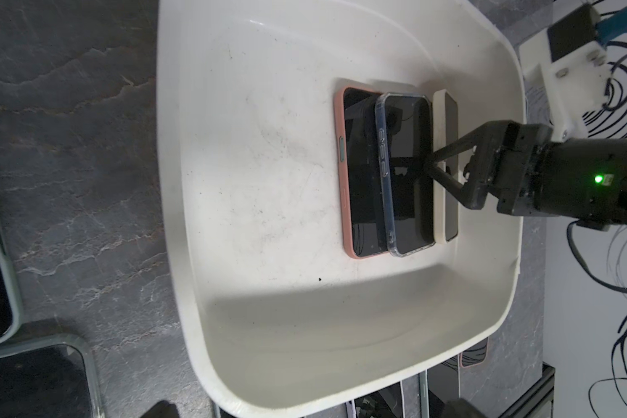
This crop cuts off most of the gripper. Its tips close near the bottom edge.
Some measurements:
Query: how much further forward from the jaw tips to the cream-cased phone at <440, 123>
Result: 25 cm.
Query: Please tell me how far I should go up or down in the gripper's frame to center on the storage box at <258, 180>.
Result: Up: 3 cm.
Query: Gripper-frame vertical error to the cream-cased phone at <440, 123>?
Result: Up: 7 cm.
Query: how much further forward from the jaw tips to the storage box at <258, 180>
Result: 16 cm.
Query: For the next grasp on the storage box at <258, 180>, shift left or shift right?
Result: Left.
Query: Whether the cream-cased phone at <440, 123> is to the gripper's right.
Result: Yes.
